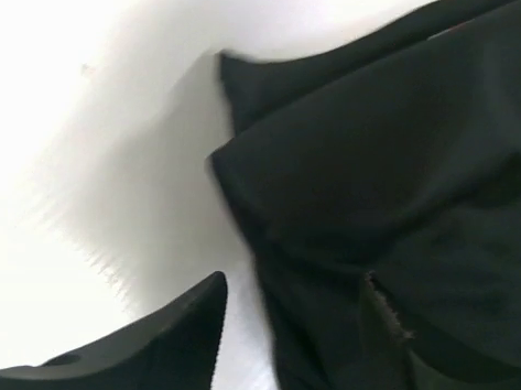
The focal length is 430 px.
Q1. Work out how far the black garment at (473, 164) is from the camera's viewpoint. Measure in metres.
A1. 0.18 m or so.

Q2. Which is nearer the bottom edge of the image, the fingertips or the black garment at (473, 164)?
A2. The fingertips are nearer the bottom of the image than the black garment at (473, 164).

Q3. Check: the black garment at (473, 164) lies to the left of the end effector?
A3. no

